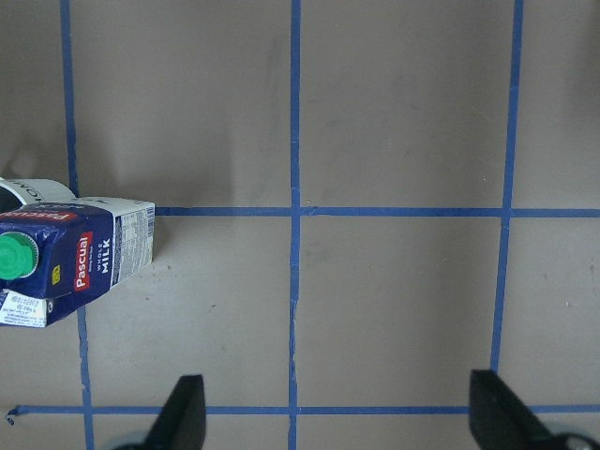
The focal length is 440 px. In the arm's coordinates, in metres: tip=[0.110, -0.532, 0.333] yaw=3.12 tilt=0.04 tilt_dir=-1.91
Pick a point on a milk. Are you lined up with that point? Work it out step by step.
Milk: pixel (69, 267)
Where the gripper would land: (310, 254)
Gap right in the picture ≈ -0.181 m
Gap up in the picture ≈ 0.018 m (measured in the arm's xy plane; from this camera angle, the point appears below the landing spot)
Picture right, in the arm's axes = (cos(yaw), sin(yaw)) = (cos(3.12), sin(3.12)) = (-1.000, 0.022)
Picture up, in the arm's axes = (-sin(yaw), cos(yaw)) = (-0.022, -1.000)
Move = gap right * picture right + gap up * picture up = -0.181 * (-1.000, 0.022) + 0.018 * (-0.022, -1.000) = (0.181, -0.022) m
Target = tip + move = (0.110, -0.532) + (0.181, -0.022) = (0.291, -0.554) m
Distance to move = sqrt(0.181^2 + (-0.022)^2) = 0.182 m
Lined up (within 0.02 m)? 0.182 >= 0.02, so no
